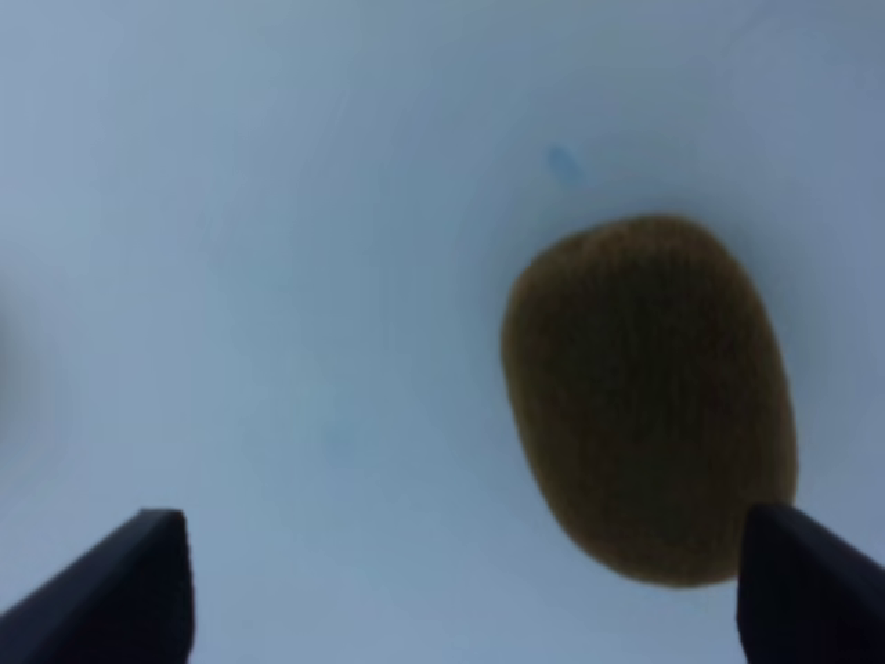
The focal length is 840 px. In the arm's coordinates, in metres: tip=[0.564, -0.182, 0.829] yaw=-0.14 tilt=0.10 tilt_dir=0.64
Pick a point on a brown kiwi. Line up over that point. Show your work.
Brown kiwi: pixel (650, 394)
Spot straight below the gripper: (417, 333)
Offset right in the image ≈ 0.053 m
Offset up in the image ≈ -0.010 m
Image right, in the arm's axes = (cos(yaw), sin(yaw)) = (cos(-0.14), sin(-0.14)) = (0.990, -0.140)
Image up, in the arm's axes = (-sin(yaw), cos(yaw)) = (0.140, 0.990)
Move = offset right × image right + offset up × image up = 0.053 × (0.990, -0.140) + (-0.010) × (0.140, 0.990) = (0.051, -0.017) m
Goal = tip + move = (0.564, -0.182) + (0.051, -0.017) = (0.615, -0.199) m
Length of the move = √(0.051² + (-0.017)²) = 0.054 m
Already lined up (within 0.02 m)? 0.054 ≥ 0.02, so no
